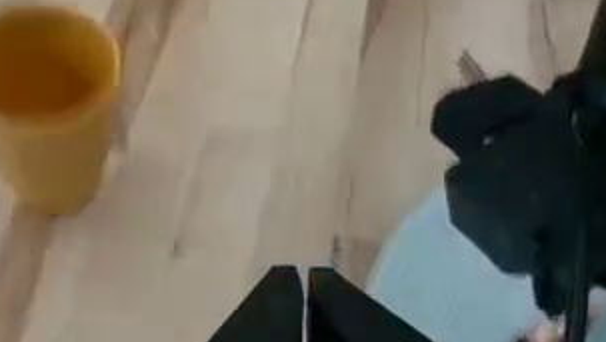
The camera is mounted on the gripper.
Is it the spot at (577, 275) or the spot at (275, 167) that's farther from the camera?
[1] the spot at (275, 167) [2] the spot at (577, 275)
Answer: [1] the spot at (275, 167)
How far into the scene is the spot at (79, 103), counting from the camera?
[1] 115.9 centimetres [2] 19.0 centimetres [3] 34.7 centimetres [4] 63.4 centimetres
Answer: [3] 34.7 centimetres
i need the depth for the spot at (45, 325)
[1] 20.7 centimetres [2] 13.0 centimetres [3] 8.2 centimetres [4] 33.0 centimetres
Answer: [4] 33.0 centimetres
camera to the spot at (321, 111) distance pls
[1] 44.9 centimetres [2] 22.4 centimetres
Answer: [1] 44.9 centimetres
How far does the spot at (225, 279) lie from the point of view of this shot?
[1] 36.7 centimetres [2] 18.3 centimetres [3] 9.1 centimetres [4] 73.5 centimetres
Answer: [1] 36.7 centimetres
